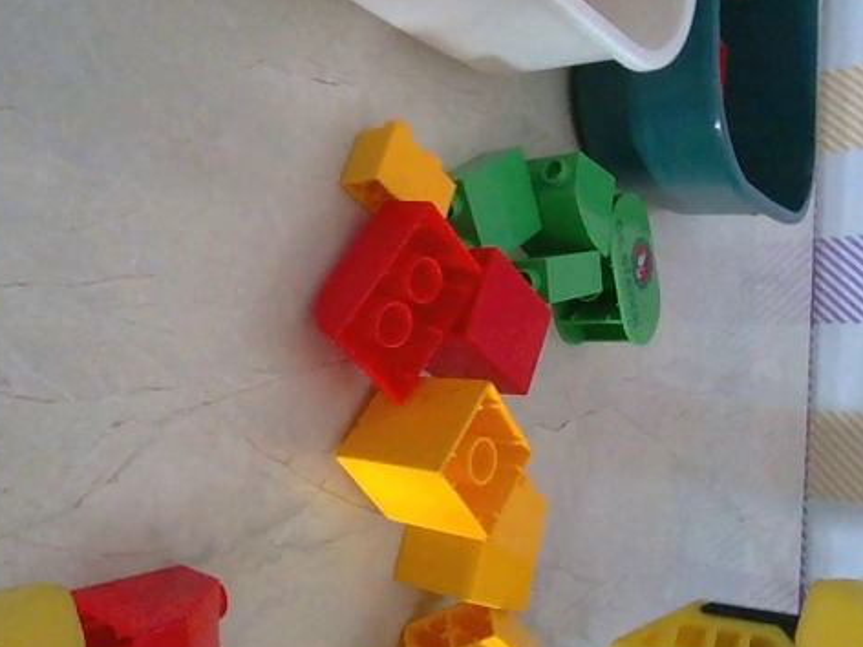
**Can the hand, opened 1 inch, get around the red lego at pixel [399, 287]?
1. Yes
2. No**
2

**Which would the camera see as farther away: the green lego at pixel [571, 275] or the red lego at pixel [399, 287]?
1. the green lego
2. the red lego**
1

